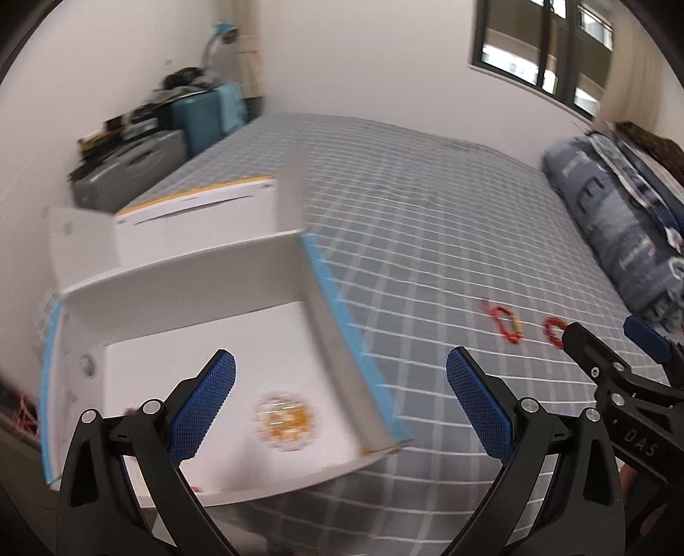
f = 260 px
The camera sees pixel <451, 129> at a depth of 97.5 cm.
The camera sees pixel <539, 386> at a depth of 28.2 cm.
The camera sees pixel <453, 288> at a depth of 41.9 cm.
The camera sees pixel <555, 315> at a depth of 38.3 cm.
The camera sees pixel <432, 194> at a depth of 69.5 cm.
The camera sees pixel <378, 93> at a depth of 95.5 cm.
